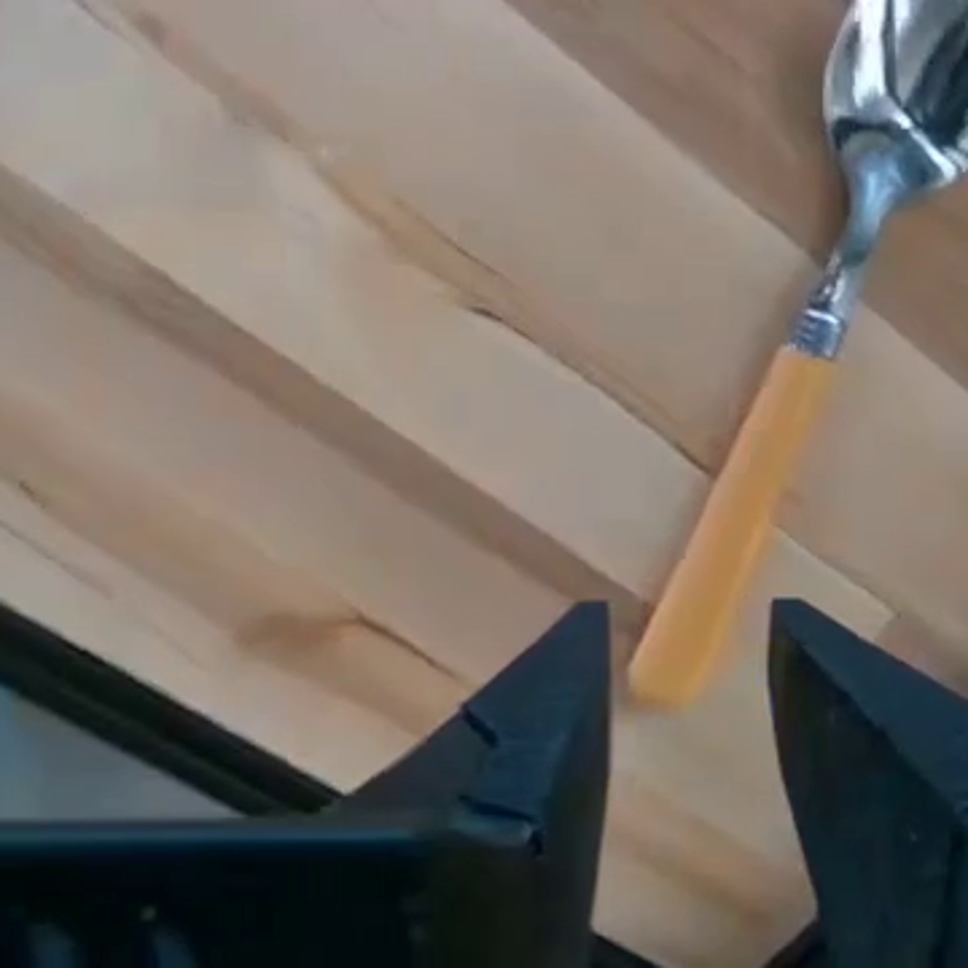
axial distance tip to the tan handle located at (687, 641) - 9 centimeters
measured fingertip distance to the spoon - 13 centimeters
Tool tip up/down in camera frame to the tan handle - Down
